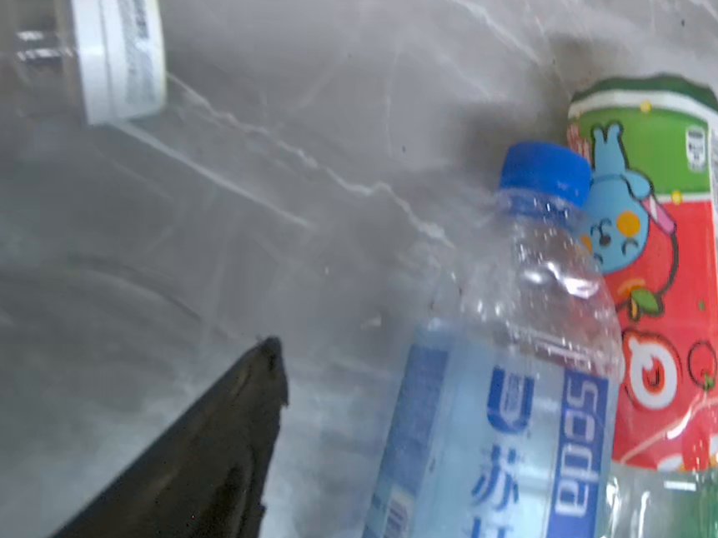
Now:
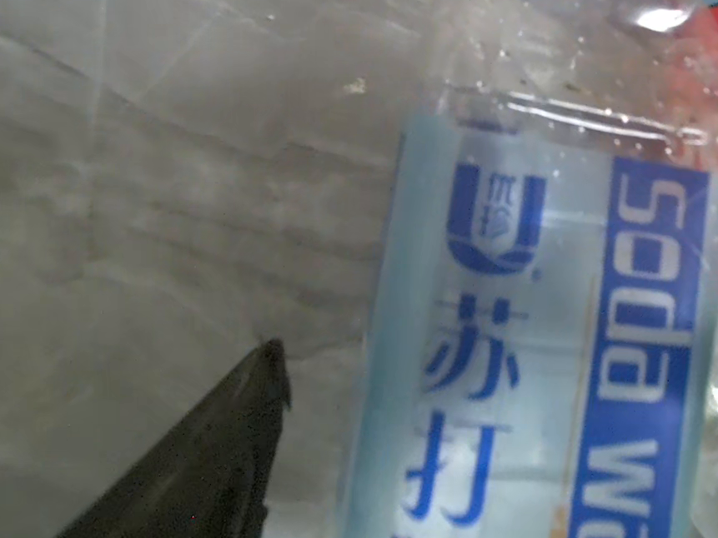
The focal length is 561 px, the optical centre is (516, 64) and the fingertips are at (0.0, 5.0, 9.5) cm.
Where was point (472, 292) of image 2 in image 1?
[498, 443]
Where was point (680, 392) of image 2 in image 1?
[593, 511]
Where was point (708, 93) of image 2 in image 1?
[607, 332]
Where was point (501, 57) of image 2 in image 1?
[511, 306]
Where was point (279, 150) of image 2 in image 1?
[324, 370]
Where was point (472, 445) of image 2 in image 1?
out of view
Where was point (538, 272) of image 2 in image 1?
[529, 433]
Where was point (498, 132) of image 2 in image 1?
[512, 351]
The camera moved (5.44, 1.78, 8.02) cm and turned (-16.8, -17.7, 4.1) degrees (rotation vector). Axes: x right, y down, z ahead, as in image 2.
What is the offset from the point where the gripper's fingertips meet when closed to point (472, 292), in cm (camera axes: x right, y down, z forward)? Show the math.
Match in image 1: (498, 443)
Lens distortion: small
Corrected for the turn = (498, 443) rotated by (16.8, 17.7, -4.1) degrees = (686, 242)
Parallax in x = 686 - 472 = 214 px
Pixels from centre = 686 - 516 = 170 px
Depth = (focal length · move right - pixels from centre · move ahead) / parallax = (561 · 5.44 - 170 · 8.02) / 214 = (3051.84 - 1363.4) / 214 = 1688.44 / 214 = 7.9 cm
Right of the camera ≈ -0.6 cm
Down from the camera ≈ 3.0 cm
From the fingertips = (right, down, depth) - fingertips = (-0.6, 3.0, 7.9) - (0.0, 5.0, 9.5) = (-0.6, -2.0, -1.6) cm
Between the fingers? no
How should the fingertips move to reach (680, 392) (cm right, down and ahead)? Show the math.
Match in image 1: (593, 511)
Lens distortion: small
Corrected for the turn = (593, 511) rotated by (16.8, 17.7, -4.1) degrees = (780, 303)
Parallax in x = 780 - 680 = 100 px
Pixels from centre = 780 - 516 = 264 px
Depth = (focal length · move right - pixels from centre · move ahead) / parallax = (561 · 5.44 - 264 · 8.02) / 100 = (3051.84 - 2117.28) / 100 = 934.56 / 100 = 9.3 cm
Right of the camera ≈ 2.7 cm
Down from the camera ≈ 5.1 cm
From the fingertips = (right, down, depth) - fingertips = (2.7, 5.1, 9.3) - (0.0, 5.0, 9.5) = (2.7, 0.1, -0.2) cm
Between the fingers? maybe
